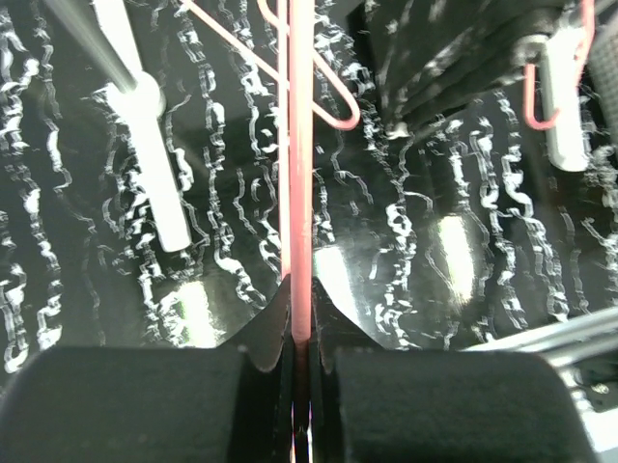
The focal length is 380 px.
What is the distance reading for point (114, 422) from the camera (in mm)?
30

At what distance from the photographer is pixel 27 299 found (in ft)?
1.410

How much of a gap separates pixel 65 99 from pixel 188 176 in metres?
0.173

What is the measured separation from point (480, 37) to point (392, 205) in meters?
0.230

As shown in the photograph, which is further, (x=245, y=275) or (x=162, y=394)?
(x=245, y=275)

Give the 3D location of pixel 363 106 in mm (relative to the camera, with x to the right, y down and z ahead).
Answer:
(68, -166, 484)

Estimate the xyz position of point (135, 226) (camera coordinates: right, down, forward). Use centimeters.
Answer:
(-20.8, -1.1, 44.7)

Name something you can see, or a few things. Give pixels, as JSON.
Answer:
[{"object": "empty pink hanger", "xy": [300, 174]}]

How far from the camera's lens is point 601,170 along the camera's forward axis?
1.685 ft

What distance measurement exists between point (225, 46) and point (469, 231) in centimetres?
39.2

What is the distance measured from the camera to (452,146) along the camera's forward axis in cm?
49.4

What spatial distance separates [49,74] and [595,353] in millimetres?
780

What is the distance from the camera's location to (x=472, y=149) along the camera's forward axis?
49.6cm

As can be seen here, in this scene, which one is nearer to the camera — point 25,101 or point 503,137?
point 25,101

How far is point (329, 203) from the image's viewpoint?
0.473 meters

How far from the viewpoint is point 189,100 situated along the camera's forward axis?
1.516ft

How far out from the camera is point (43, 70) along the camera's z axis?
1.465 ft

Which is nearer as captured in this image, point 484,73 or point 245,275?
point 484,73
